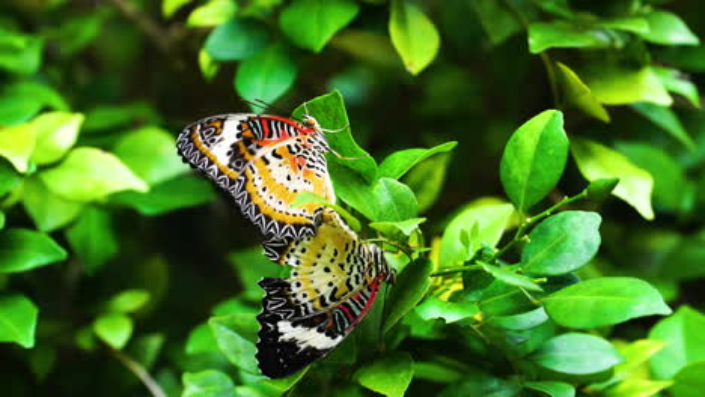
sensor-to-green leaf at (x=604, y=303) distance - 39.2 cm
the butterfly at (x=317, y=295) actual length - 5.6 cm
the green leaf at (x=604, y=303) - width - 1.5 cm
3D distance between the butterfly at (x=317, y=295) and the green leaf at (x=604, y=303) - 9.4 cm
